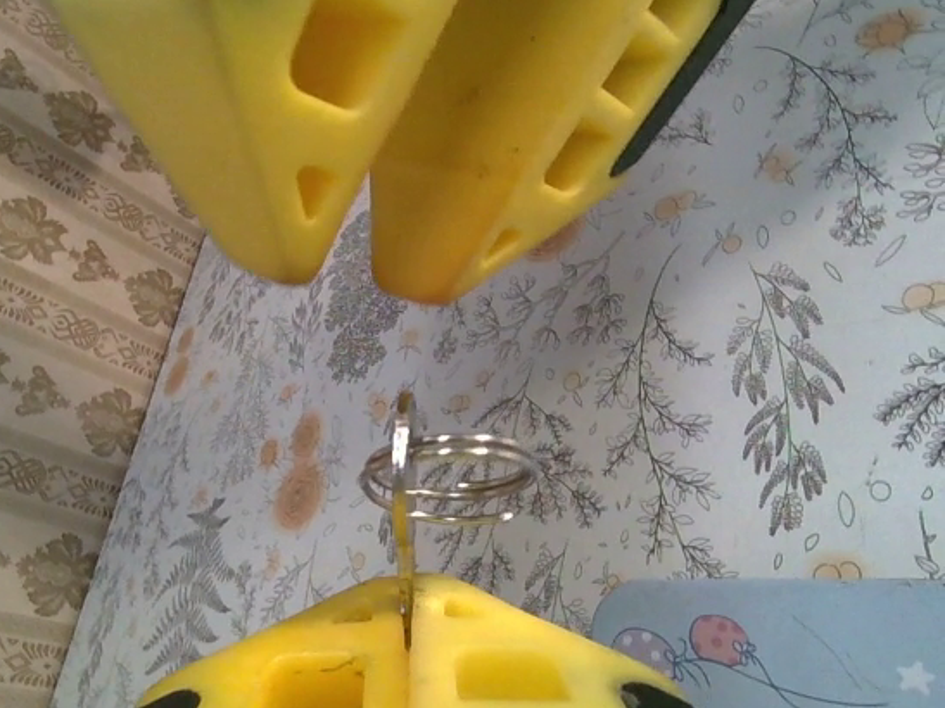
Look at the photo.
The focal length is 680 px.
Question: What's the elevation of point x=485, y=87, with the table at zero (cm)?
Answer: 20.1

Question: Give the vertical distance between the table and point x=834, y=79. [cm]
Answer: 0.0

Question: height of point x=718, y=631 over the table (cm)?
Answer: 7.6

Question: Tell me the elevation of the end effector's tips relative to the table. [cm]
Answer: 17.5

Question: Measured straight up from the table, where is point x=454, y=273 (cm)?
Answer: 18.9

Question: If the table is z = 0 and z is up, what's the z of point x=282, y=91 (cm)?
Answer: 22.9

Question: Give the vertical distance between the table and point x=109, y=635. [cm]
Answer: 0.0

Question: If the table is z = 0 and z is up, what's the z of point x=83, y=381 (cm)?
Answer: 6.1

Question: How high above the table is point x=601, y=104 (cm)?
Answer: 19.1

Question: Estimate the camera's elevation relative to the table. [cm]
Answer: 24.7

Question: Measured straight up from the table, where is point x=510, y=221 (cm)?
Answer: 18.9

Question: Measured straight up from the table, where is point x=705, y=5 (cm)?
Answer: 18.9

